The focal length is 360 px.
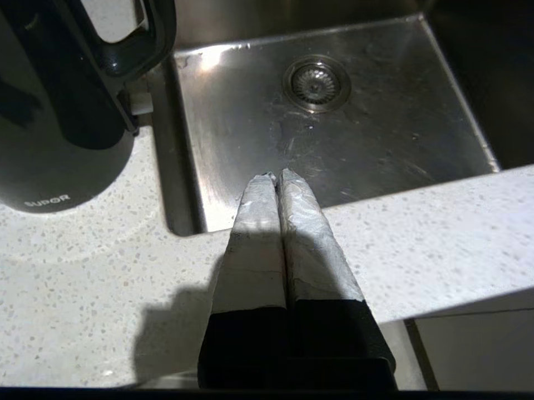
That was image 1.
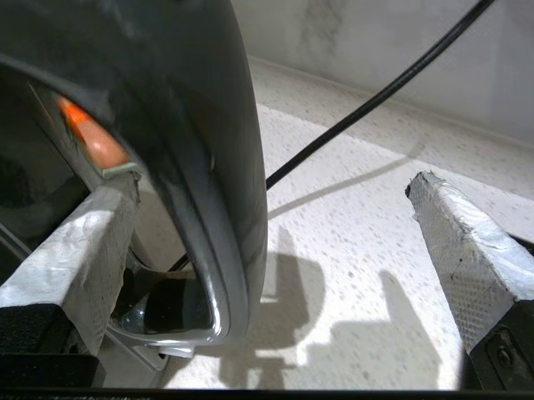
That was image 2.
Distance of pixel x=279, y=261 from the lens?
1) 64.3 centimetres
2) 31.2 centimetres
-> 2
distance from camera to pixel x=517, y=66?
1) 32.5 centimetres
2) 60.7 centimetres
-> 1
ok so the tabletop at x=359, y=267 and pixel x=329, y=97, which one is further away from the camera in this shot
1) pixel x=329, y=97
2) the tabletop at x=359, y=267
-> 1
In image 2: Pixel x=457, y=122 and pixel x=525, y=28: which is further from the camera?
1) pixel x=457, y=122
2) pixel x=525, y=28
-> 1
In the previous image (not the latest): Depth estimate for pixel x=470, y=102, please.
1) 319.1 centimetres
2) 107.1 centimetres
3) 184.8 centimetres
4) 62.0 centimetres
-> 4
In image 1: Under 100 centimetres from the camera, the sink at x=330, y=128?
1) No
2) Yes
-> 2
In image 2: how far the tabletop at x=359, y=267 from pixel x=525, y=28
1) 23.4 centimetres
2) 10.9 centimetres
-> 1
